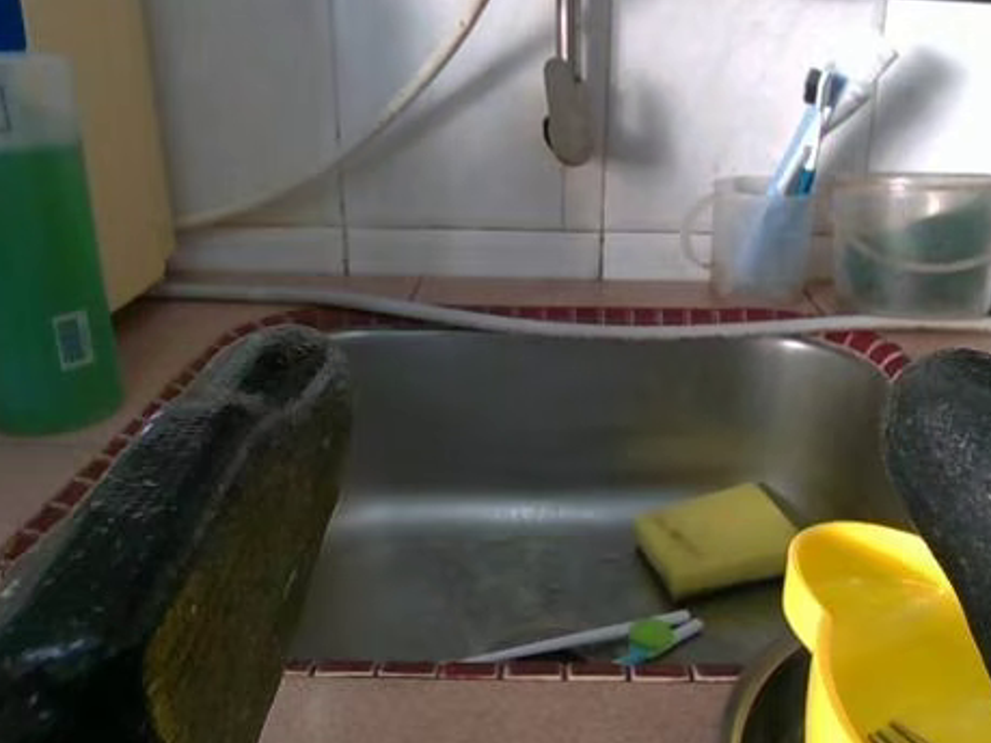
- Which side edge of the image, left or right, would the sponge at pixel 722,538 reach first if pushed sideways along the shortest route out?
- right
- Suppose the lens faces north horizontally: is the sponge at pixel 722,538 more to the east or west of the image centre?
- east
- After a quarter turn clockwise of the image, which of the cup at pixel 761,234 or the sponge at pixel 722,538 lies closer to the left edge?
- the sponge
